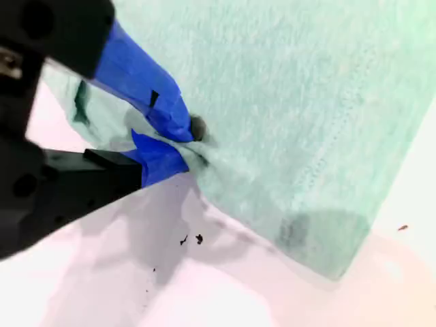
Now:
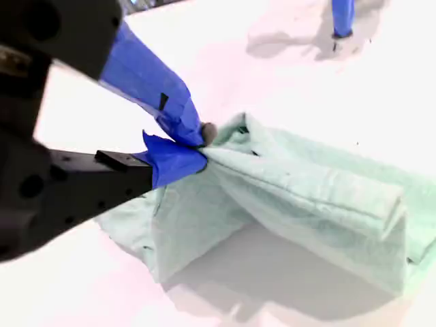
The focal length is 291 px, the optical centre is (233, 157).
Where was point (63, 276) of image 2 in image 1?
out of view
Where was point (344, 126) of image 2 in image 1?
out of view
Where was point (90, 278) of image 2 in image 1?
out of view
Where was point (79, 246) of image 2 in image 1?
out of view
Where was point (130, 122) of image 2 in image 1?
out of view
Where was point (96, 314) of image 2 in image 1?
out of view
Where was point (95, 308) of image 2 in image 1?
out of view
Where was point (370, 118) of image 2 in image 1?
out of view
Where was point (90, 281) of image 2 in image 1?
out of view
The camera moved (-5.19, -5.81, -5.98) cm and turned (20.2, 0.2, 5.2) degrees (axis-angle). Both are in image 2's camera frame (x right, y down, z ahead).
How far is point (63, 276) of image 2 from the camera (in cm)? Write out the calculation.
Same point in image 1: out of view, so can't triangulate
Depth by eye ≈ 29.5 cm
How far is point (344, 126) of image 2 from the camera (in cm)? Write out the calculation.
Same point in image 1: out of view, so can't triangulate
Depth by eye ≈ 23.6 cm
